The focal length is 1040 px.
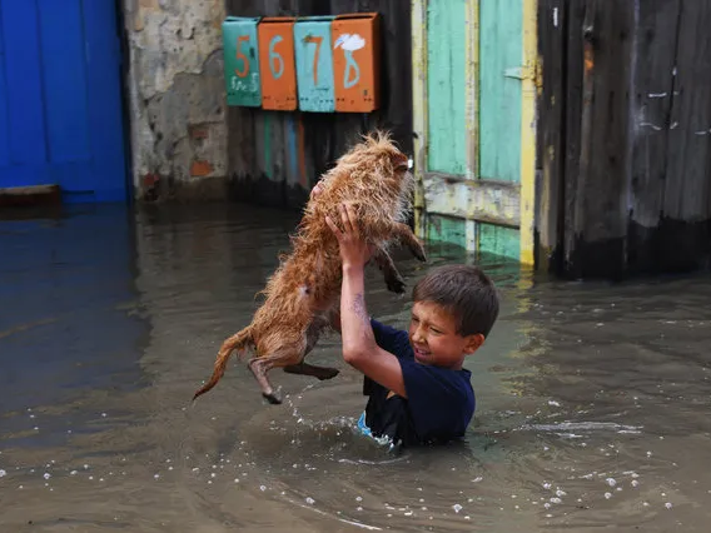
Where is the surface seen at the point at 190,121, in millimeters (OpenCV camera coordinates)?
(-1445, -1269, 9168)

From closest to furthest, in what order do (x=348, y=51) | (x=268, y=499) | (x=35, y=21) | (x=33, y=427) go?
(x=268, y=499) → (x=33, y=427) → (x=348, y=51) → (x=35, y=21)

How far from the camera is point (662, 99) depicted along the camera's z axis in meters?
5.82

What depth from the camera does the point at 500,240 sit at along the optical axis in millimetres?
6645

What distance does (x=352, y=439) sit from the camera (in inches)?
151

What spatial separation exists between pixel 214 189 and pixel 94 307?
3645 millimetres

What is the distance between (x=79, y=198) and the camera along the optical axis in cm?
927

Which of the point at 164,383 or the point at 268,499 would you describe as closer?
the point at 268,499

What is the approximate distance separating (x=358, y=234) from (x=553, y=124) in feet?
9.77

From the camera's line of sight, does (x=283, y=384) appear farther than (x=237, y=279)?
No

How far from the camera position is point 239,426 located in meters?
4.05

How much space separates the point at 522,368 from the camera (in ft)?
15.2

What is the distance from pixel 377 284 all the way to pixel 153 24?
3.97 meters

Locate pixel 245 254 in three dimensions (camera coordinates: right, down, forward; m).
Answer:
(-0.75, -0.08, 7.10)

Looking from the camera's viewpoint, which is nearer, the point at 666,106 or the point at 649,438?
the point at 649,438

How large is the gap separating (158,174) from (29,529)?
20.7ft

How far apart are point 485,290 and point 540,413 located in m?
0.87

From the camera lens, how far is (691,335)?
4.97 m

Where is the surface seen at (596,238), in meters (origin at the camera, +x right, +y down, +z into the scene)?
(1.38, -0.16, 5.94)

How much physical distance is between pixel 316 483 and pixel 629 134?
3218 mm

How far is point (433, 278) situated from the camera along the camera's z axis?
3430 mm

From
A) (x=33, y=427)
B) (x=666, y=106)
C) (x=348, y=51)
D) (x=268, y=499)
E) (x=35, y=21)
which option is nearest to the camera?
(x=268, y=499)

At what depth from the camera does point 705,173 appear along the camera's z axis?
240 inches
